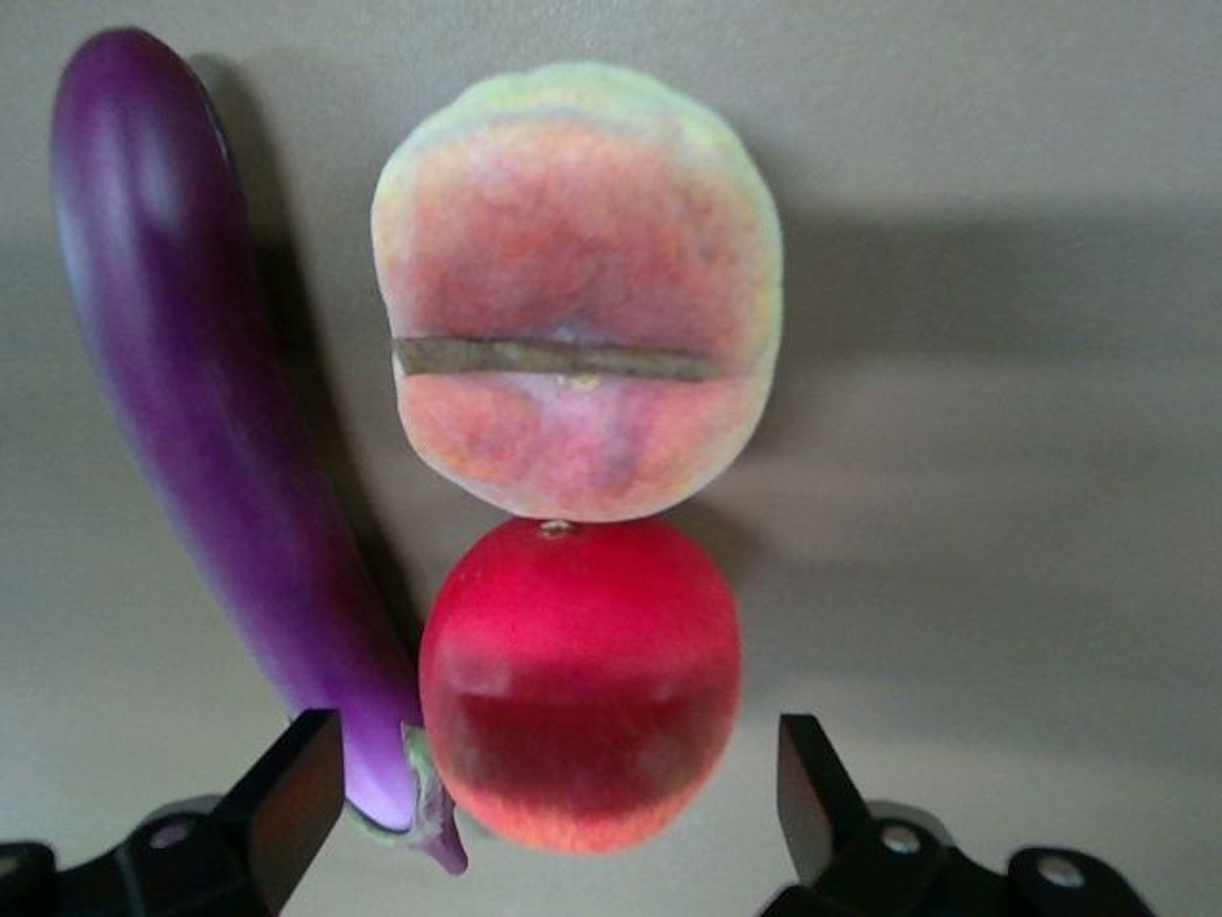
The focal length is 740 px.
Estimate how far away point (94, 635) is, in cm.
25.5
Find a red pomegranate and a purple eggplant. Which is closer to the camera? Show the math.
Red pomegranate: pixel (577, 709), depth ≈ 14.6 cm
Purple eggplant: pixel (201, 423), depth ≈ 17.2 cm
Depths: 14.6 < 17.2
Closer to the camera: red pomegranate
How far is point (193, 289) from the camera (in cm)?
16.3
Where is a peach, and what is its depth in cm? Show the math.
Pixel: (575, 287)
Edge pixels: (548, 68), (622, 519)
Size in pixels = √((622 - 548)² + (519 - 68)²) = 457 px
Actual size ≈ 7.5 cm
Depth = focal length · actual size / size in pixels = 740 · 7.5 / 457 = 12.1 cm
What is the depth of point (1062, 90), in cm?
14.3
